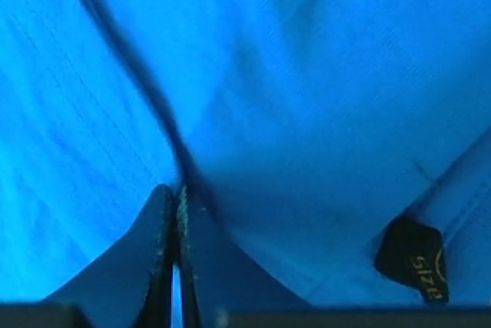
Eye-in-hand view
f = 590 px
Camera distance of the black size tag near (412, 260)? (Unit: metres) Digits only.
0.123
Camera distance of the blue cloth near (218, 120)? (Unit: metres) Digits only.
0.133
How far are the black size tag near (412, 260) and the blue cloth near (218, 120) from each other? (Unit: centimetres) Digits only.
5.1
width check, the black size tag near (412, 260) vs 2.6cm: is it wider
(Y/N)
N.
